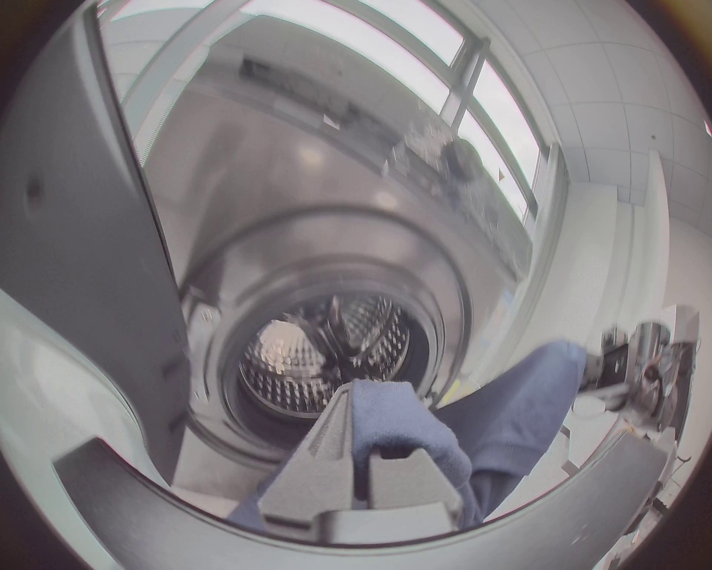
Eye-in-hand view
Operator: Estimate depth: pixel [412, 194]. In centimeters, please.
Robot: 18.4 cm
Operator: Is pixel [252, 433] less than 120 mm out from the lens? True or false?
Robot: False
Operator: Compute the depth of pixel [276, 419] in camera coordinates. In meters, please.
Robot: 0.283 m
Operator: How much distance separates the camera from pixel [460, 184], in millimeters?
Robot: 192 mm
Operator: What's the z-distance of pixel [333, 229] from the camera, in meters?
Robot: 0.177 m
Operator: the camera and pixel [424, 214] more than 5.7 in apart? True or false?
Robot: True
